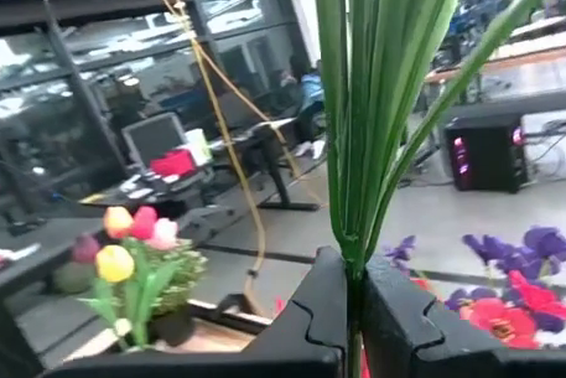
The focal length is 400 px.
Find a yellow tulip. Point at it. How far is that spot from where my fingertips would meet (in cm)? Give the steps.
Where the fingertips would meet: at (357, 263), depth: about 10.9 cm
Yellow tulip: at (114, 258), depth: about 44.3 cm
Ahead = object depth - fingertip depth = 44.3 - 10.9 = 33.4 cm
Right of the fingertips: about -23.6 cm
Down from the fingertips: about 5.2 cm
Straight-line distance = sqrt(ahead^2 + right^2 + down^2) = sqrt(33.4^2 + (-23.6)^2 + 5.2^2) = 41.2 cm
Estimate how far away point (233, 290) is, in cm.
254.9
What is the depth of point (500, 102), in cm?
273.9
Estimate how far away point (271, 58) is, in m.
4.923
